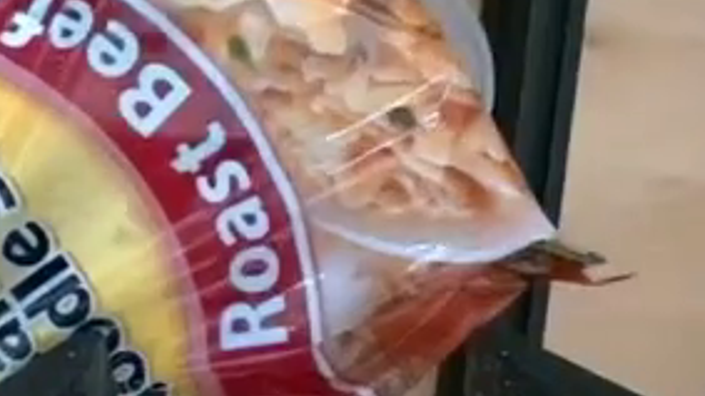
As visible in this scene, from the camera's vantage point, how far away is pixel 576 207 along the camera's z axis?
273 millimetres

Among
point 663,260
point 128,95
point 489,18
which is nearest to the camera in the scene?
point 128,95

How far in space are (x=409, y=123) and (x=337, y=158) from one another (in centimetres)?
1.4

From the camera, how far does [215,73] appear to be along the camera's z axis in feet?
0.40

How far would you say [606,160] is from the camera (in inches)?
10.94

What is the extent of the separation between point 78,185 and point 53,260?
12 mm

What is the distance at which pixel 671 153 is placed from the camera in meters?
0.29

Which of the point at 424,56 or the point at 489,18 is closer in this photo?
the point at 424,56

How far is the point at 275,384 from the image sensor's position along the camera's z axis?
129mm

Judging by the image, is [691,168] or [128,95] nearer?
[128,95]

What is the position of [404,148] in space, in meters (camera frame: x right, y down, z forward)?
(0.008, -0.008, 0.134)

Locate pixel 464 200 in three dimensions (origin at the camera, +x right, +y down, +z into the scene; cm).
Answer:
(1.7, 0.1, 13.8)

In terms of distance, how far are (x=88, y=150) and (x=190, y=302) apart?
0.03 metres

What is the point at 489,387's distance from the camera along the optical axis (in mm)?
100

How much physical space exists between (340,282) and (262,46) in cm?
3.9

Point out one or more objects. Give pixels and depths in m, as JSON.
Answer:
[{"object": "red packet", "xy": [33, 220], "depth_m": 0.115}]

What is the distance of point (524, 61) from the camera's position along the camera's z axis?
0.759ft

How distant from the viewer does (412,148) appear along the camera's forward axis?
135 mm
